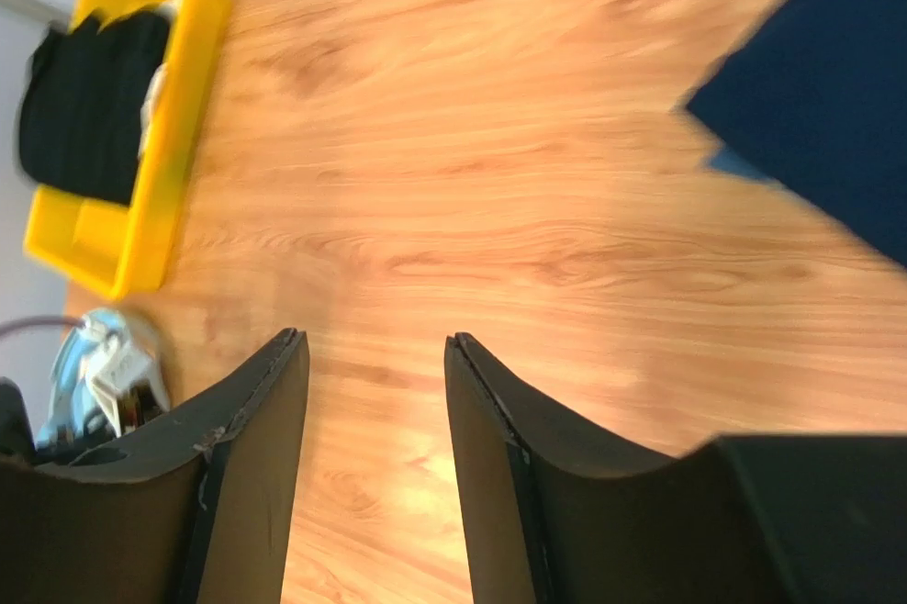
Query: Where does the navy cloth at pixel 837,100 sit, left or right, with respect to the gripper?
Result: right
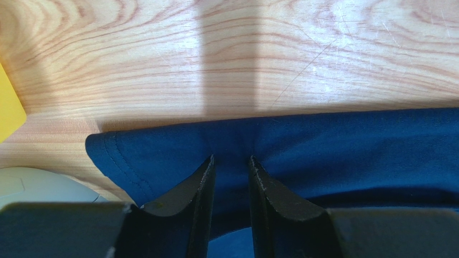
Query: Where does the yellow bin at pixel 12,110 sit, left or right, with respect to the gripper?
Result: left
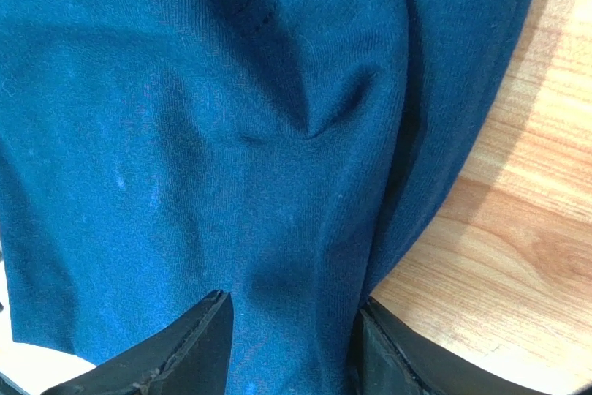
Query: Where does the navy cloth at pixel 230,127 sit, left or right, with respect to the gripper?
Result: left
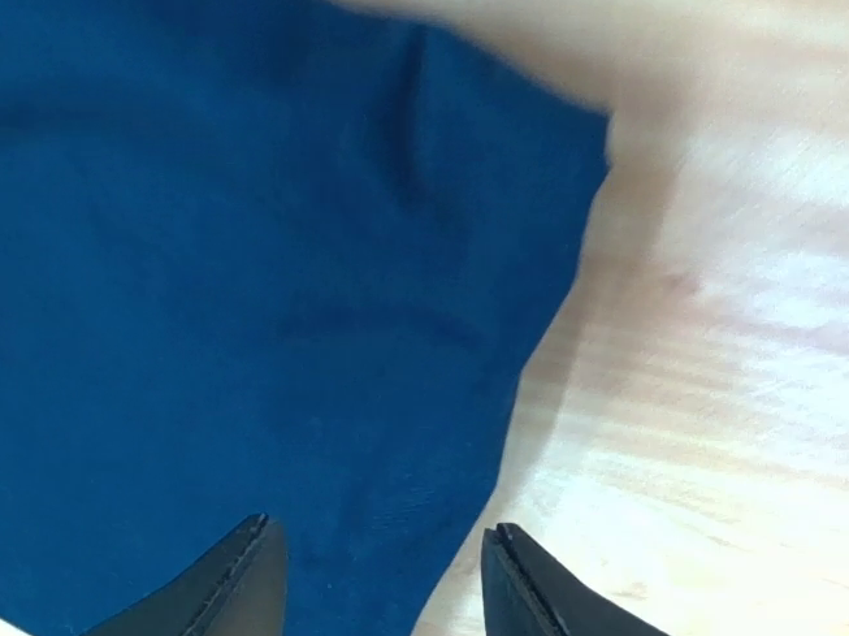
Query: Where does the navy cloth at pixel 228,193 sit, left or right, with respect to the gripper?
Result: left
